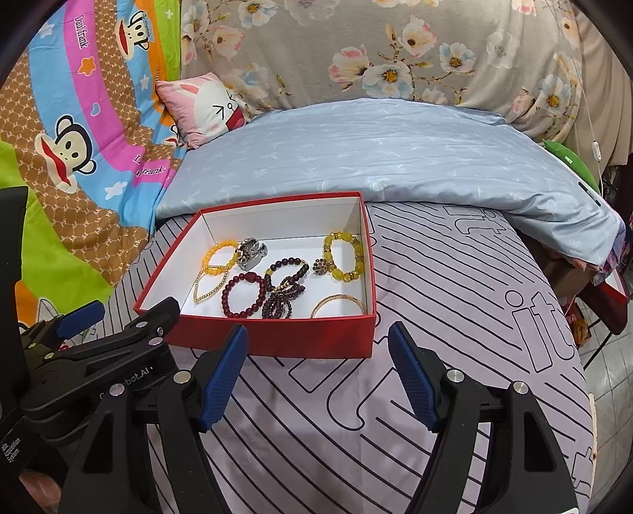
How much distance separates the camera from point (137, 392)? Give it in millimetres. Format: JSON
Answer: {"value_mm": 60}
Tell me whether point (126, 286) is closer to the camera than point (470, 159). Format: JSON
Answer: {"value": true}
how far past point (304, 446) is point (258, 375), depth-wise
Give it in millimetres. Format: JSON
Answer: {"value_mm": 51}
Which is farther away in this picture, point (448, 140) or point (285, 263)? Format: JSON
Answer: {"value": "point (448, 140)"}
